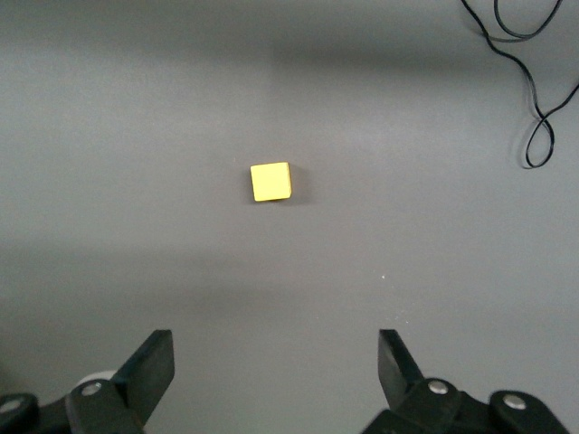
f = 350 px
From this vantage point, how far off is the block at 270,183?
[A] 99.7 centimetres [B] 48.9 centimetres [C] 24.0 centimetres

[B]

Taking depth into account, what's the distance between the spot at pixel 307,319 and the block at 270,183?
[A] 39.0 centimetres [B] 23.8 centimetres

[B]

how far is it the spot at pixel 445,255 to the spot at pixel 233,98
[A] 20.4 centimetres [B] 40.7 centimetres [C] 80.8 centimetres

[B]

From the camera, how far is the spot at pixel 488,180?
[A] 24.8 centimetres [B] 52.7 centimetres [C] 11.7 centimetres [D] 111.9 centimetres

[B]

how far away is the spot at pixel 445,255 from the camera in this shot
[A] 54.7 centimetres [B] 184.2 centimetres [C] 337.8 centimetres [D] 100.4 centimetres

[A]

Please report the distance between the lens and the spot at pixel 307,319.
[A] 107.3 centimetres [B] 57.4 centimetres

[B]

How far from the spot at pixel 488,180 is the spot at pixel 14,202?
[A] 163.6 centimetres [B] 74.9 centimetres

[B]

